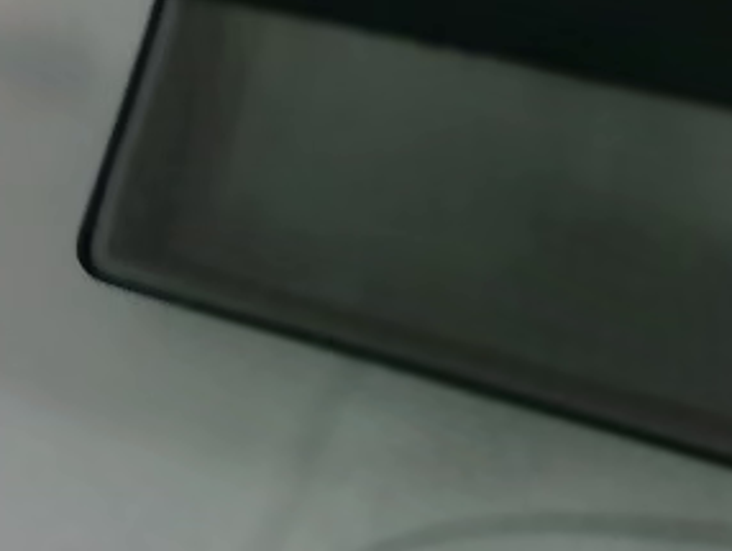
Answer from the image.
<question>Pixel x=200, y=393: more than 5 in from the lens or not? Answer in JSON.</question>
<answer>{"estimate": true}</answer>
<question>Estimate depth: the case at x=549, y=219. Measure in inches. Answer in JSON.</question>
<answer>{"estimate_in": 9.8}</answer>
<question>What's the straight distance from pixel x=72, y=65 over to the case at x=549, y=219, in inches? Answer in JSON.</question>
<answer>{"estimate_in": 4.1}</answer>
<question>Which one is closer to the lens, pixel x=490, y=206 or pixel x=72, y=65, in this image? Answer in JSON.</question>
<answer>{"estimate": "pixel x=490, y=206"}</answer>
